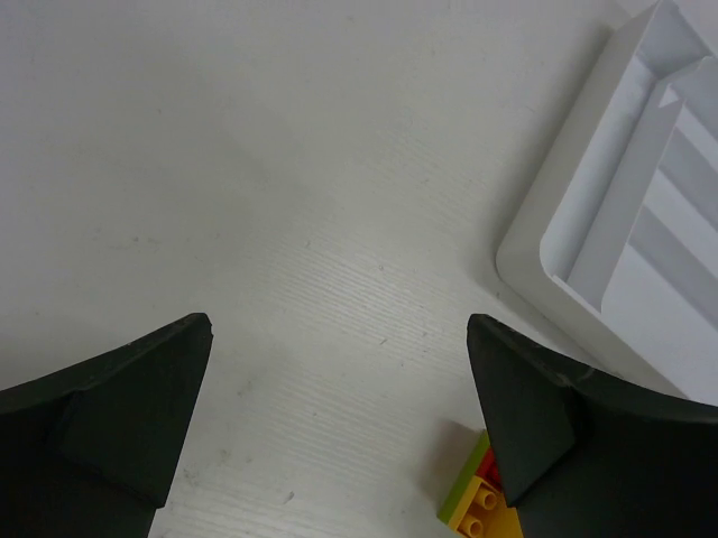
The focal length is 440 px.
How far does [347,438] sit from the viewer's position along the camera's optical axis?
0.825 ft

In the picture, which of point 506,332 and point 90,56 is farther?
point 90,56

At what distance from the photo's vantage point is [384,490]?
0.841 feet

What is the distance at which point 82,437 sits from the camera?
8.0 cm

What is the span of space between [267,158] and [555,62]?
25.1cm

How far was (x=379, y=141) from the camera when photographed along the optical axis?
280 mm

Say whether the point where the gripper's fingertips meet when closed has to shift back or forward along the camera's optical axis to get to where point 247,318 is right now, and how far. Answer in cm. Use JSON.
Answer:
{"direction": "forward", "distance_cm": 8.9}

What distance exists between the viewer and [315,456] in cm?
24.4

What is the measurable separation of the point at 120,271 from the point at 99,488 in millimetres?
156

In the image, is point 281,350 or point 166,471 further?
point 281,350

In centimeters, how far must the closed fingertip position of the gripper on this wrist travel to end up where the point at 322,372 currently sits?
10.9

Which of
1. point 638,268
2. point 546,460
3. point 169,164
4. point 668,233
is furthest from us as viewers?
point 638,268

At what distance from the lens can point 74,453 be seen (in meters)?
0.077

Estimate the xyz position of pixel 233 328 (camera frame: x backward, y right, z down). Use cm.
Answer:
(-23.5, -6.8, 2.9)

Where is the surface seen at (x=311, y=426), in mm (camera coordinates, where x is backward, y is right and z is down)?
(-245, -28, 84)

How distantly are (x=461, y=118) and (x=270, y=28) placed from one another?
0.138 m

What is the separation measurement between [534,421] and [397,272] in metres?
0.182

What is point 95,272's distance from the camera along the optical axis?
0.214 metres

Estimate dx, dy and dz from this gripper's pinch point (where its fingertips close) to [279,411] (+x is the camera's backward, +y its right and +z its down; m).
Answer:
(-0.090, -0.039, 0.058)

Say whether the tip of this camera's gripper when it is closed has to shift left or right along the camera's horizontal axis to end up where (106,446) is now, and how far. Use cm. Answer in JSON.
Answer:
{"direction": "left", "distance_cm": 4.5}

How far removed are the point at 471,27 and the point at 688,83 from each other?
8.10 inches

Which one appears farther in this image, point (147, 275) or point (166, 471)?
point (147, 275)

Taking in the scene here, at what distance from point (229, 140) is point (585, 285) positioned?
250 millimetres

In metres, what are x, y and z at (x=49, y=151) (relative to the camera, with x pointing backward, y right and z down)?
(-0.212, -0.152, -0.060)

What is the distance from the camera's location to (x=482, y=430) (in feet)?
0.937

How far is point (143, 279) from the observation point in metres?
0.221

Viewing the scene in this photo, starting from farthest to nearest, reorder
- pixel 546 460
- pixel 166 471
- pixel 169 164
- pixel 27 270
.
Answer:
1. pixel 169 164
2. pixel 27 270
3. pixel 166 471
4. pixel 546 460
